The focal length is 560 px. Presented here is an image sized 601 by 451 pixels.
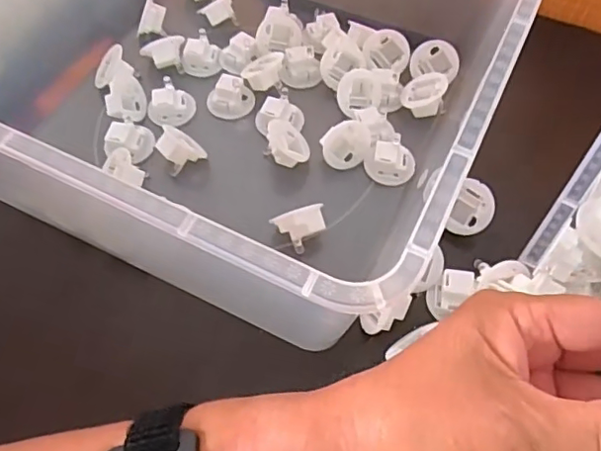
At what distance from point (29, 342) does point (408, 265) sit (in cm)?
23.8

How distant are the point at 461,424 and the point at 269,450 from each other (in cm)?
6.5

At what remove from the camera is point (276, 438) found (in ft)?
0.63

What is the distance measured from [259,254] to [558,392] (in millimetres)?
131

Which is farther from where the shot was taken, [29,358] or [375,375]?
[29,358]

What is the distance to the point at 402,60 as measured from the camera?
1.309 ft

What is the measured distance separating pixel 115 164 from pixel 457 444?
26.3 centimetres

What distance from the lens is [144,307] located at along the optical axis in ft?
1.07

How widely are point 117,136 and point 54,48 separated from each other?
13.3 centimetres

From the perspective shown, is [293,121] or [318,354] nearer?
[318,354]

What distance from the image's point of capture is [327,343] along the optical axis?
0.30 metres

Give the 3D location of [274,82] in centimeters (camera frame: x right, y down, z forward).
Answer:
(-1.8, -10.1, 39.3)

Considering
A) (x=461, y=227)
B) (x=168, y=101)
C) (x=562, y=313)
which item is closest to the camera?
(x=562, y=313)

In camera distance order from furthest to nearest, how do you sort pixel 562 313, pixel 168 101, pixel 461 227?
pixel 168 101 > pixel 461 227 > pixel 562 313

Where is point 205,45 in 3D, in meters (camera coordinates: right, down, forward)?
(-0.069, -0.130, 0.405)

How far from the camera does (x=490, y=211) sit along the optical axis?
1.076 ft

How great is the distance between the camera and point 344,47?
1.297ft

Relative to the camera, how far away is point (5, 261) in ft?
1.09

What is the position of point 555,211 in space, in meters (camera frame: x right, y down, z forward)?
(0.122, -0.007, 0.267)

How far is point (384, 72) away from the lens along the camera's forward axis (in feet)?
1.25

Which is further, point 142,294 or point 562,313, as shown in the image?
point 142,294

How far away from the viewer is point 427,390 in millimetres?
187

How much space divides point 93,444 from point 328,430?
0.297 feet
